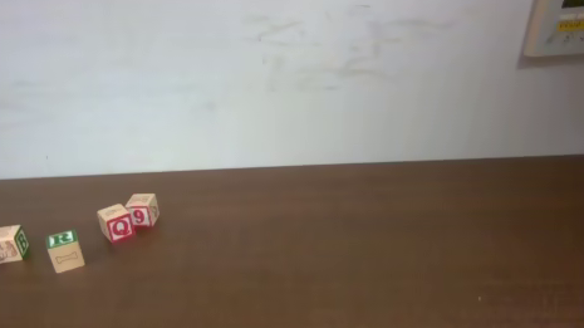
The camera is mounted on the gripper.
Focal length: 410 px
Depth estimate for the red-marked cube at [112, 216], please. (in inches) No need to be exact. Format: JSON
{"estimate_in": 18}
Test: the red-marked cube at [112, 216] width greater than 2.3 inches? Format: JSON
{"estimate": false}
